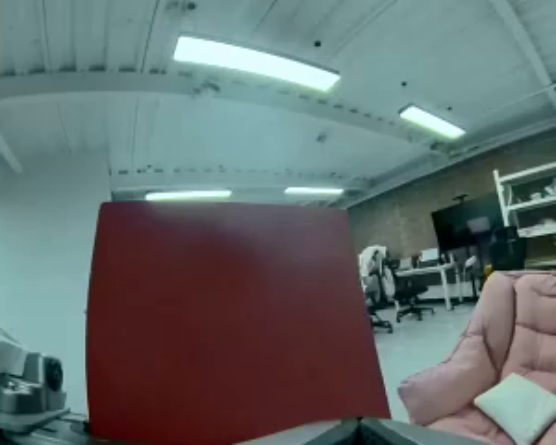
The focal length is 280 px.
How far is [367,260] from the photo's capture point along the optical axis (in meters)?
3.29

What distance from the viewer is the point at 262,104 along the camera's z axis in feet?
9.23

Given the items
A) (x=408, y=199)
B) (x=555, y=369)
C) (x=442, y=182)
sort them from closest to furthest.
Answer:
1. (x=555, y=369)
2. (x=442, y=182)
3. (x=408, y=199)

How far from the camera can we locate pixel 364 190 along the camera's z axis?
5.48 meters

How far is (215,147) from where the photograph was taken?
3805mm

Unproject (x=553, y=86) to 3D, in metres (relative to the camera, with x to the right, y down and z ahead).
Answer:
(2.889, -1.798, 2.171)

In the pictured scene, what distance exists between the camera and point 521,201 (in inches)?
117.25

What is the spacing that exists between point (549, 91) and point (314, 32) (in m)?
2.81

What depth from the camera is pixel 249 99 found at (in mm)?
2739

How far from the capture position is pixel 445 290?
11.874ft

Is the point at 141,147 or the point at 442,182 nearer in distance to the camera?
the point at 141,147

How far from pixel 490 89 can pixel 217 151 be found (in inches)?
137.26

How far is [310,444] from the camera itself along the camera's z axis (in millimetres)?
72

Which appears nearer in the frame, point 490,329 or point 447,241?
point 490,329

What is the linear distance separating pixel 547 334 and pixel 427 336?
2.31 metres

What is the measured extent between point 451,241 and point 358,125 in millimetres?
2302

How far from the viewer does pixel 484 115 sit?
3.19 meters

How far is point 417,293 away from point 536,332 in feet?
11.10

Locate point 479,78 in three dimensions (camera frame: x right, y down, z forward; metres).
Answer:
(2.057, -1.735, 2.537)

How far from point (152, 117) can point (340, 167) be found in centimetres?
307.1

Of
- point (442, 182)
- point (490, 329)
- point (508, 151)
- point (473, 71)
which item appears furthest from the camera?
point (442, 182)

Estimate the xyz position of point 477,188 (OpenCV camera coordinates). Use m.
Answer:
(2.998, -0.680, 3.685)

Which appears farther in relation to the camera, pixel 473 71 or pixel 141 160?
pixel 141 160
